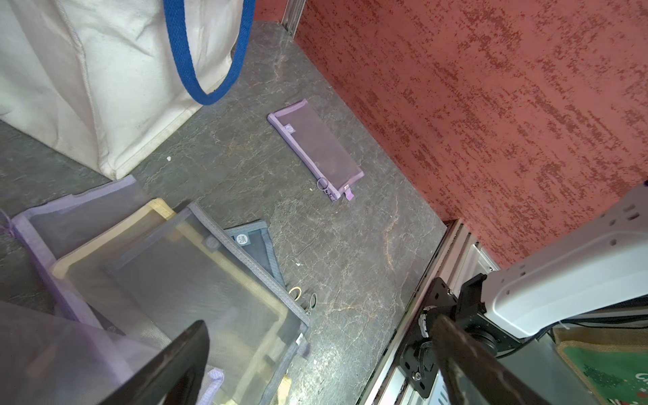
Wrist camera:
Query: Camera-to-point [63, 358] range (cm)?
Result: about 20.7 cm
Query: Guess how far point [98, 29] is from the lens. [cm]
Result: about 18.3 cm
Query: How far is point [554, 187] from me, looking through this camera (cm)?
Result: about 46.5 cm
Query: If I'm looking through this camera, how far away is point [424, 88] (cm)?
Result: about 54.3 cm
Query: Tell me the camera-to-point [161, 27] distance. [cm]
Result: about 21.7 cm
